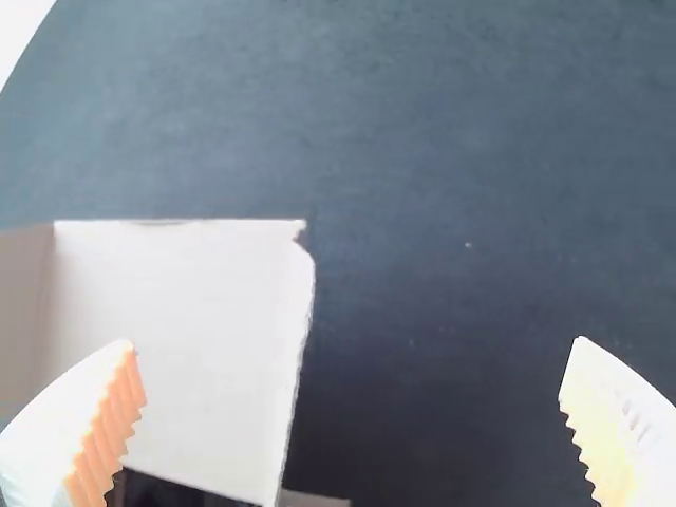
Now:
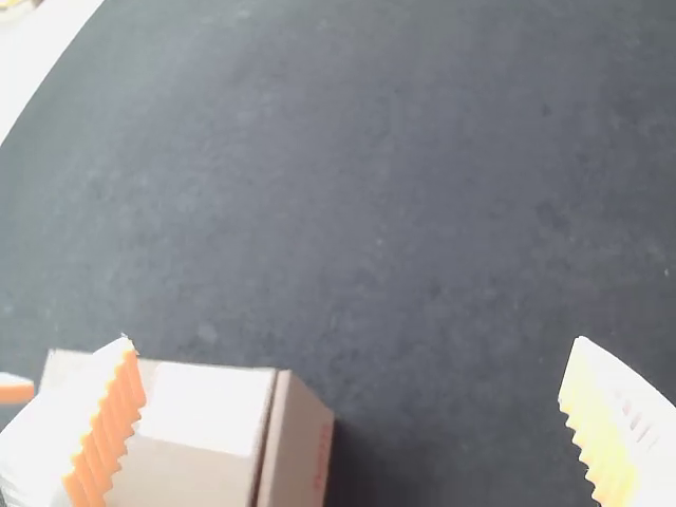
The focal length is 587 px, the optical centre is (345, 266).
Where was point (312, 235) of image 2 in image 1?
[386, 219]
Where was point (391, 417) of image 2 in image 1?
[472, 466]
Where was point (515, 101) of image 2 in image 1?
[627, 71]
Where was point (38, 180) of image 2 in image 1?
[53, 116]
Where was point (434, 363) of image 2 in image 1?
[527, 405]
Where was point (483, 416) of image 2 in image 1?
[573, 473]
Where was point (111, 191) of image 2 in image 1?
[137, 137]
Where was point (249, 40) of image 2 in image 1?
out of view
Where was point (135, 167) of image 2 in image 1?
[166, 107]
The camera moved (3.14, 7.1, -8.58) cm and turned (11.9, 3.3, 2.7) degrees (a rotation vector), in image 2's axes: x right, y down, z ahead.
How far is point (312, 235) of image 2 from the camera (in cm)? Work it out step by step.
Same point in image 1: (386, 219)
Lens distortion: small
Without the rotation = (386, 219) rotated by (-11.9, -3.3, -2.7) degrees = (353, 340)
Disparity in y = 340 - 235 = 105 px
Pixels from centre = 340 - 266 = 74 px
Depth = (focal length · move down - pixels from centre · move ahead) / disparity = (587 · 7.1 - 74 · (-8.58)) / 105 = (4167.7 - (-634.92)) / 105 = 4802.62 / 105 = 45.7 cm
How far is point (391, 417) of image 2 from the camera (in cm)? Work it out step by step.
Same point in image 1: (472, 466)
Lens distortion: too large to triangulate
Depth ≈ 35.8 cm
